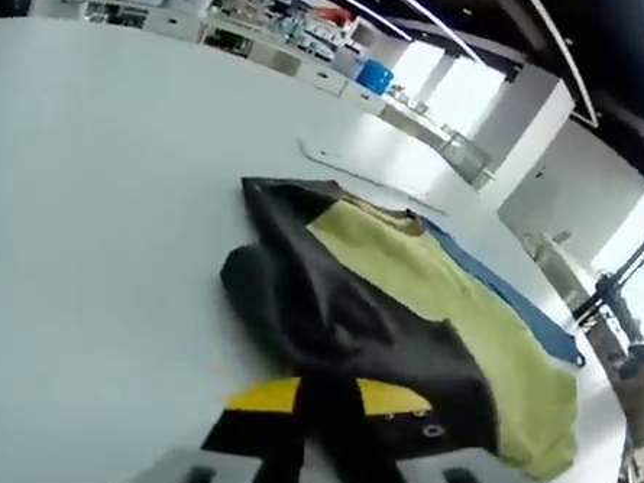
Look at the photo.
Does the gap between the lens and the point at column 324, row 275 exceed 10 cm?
Yes.
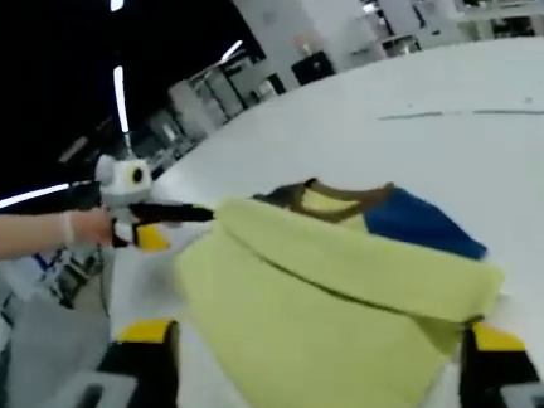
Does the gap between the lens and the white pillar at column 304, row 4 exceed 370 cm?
No.
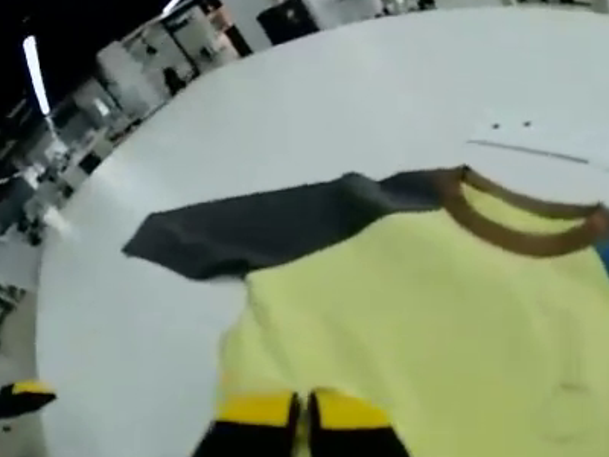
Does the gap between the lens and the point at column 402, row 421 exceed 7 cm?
Yes.
